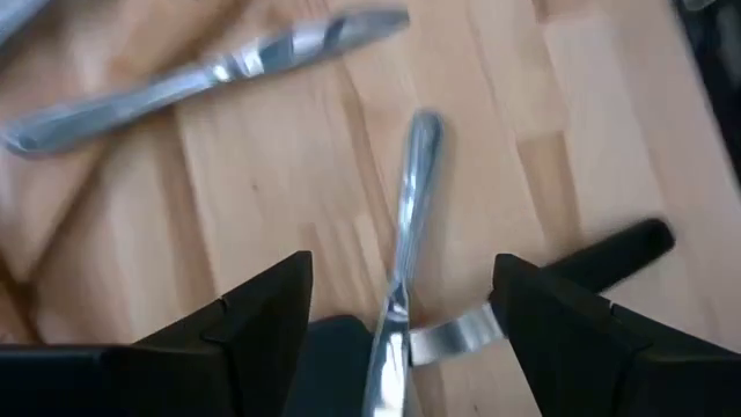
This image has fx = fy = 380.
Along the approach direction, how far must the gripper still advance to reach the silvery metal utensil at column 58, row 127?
roughly 93 millimeters
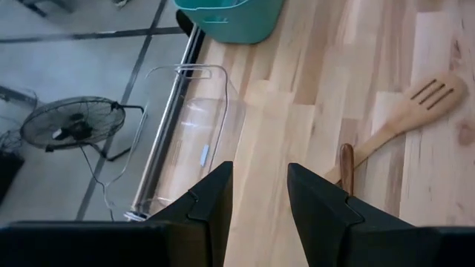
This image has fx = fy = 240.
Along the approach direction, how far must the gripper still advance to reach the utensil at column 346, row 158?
roughly 221 millimeters
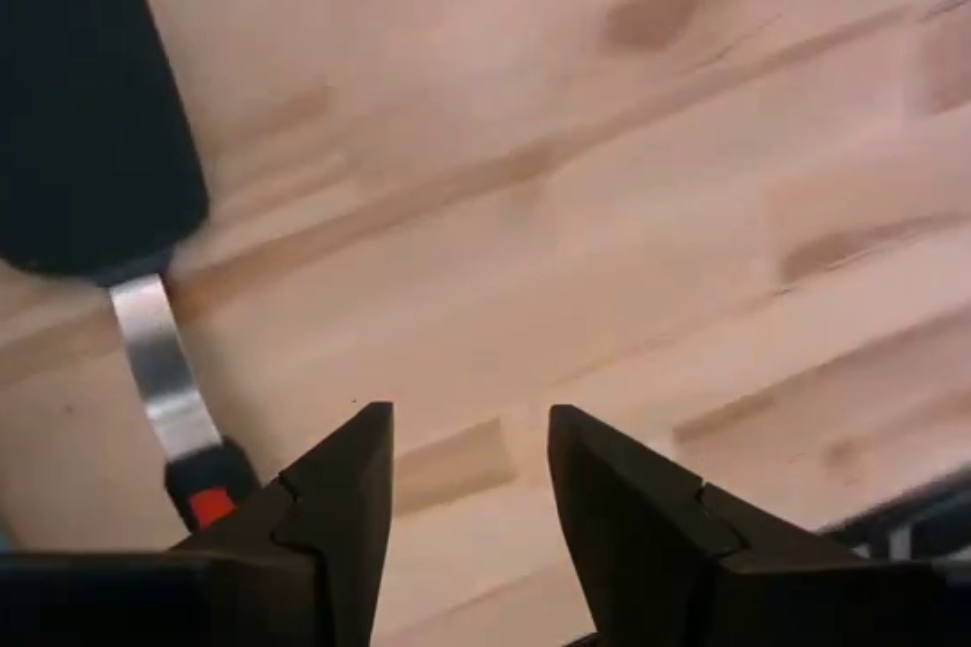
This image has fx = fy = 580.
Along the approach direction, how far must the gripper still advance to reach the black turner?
roughly 55 millimeters
